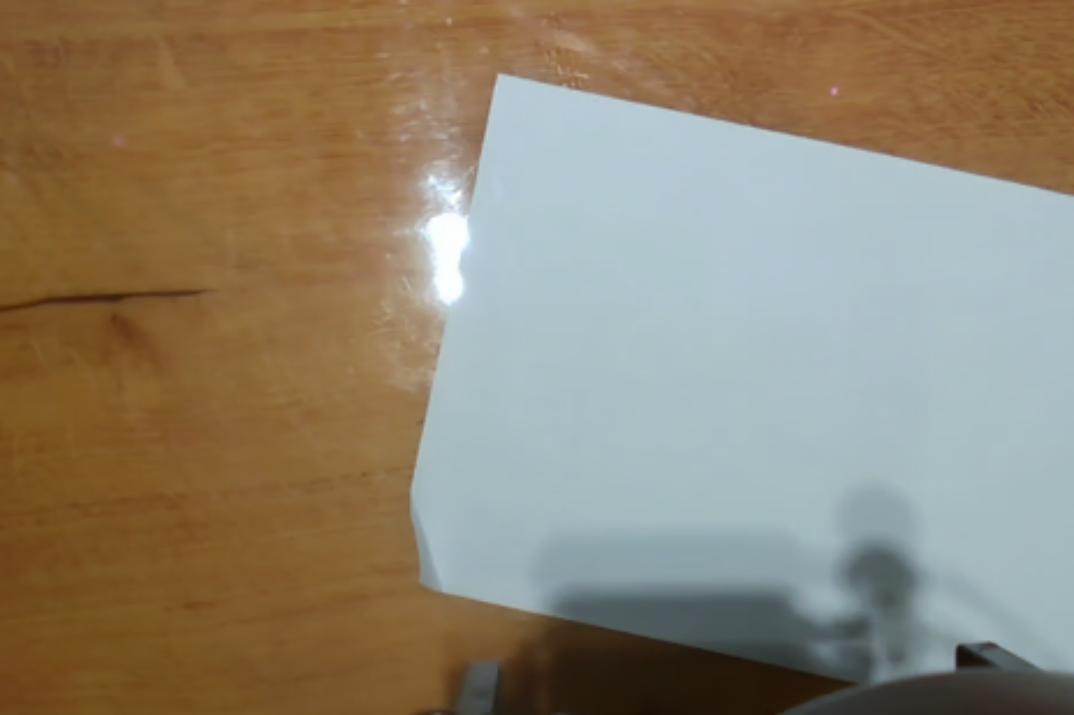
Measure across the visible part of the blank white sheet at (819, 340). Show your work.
Physical size ~ 21.0 cm
Endpoints: (752, 658), (860, 151)
Apparent size = sqrt((860 - 752)**2 + (658 - 151)**2) = 518 px
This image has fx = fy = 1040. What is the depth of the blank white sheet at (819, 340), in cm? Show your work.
Depth = focal length * physical size / apparent size = 1040 * 21.0 / 518 = 42.2 cm
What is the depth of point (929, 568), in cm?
42.7
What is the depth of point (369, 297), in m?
0.425
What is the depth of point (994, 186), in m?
0.422
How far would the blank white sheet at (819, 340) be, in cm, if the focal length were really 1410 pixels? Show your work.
Depth = focal length * physical size / apparent size = 1410 * 21.0 / 518 = 57.2 cm
